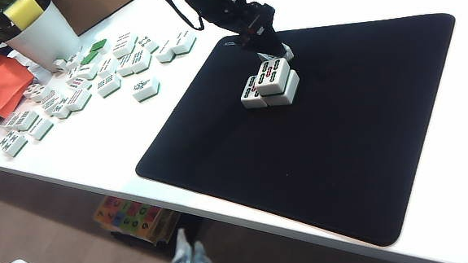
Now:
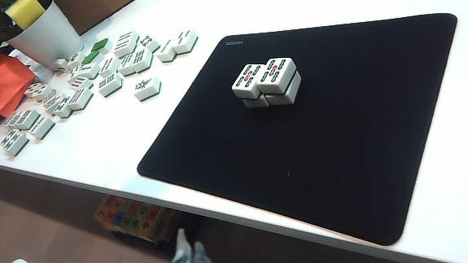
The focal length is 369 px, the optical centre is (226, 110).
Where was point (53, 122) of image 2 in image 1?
[51, 123]
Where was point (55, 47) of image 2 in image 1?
[54, 48]
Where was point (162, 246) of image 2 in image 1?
[161, 246]
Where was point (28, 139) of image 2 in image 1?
[26, 140]
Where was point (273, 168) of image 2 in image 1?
[271, 168]
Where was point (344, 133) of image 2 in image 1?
[342, 134]
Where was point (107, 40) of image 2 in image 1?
[105, 40]
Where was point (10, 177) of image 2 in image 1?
[9, 177]
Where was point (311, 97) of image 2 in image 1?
[309, 97]
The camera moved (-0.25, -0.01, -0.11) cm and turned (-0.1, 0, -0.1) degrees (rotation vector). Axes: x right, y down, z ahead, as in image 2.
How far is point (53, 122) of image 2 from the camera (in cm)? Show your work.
Match in image 1: (51, 123)
Lens distortion: small
Without the rotation = (51, 123) rotated by (0.1, 0, 0.1) degrees = (51, 122)
Shift in x = 51 - 53 = -2 px, too small to triangulate
Depth by eye ≈ 80.1 cm
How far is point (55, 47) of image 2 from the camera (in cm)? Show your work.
Match in image 1: (54, 48)
Lens distortion: small
Without the rotation = (54, 48) rotated by (0.1, 0, 0.1) degrees = (54, 47)
Shift in x = 54 - 55 = -1 px, too small to triangulate
Depth by eye ≈ 96.6 cm
